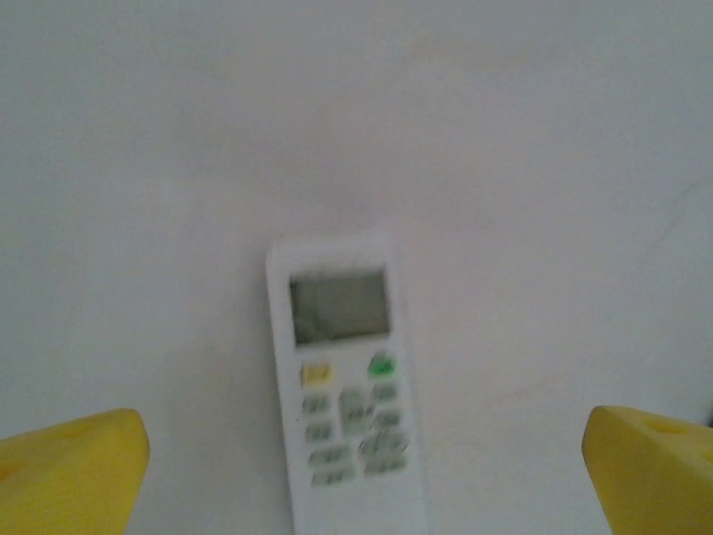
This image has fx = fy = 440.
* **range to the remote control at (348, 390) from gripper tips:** 3.1 in
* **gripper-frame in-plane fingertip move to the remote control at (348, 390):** 0.2 in left and 1.8 in down
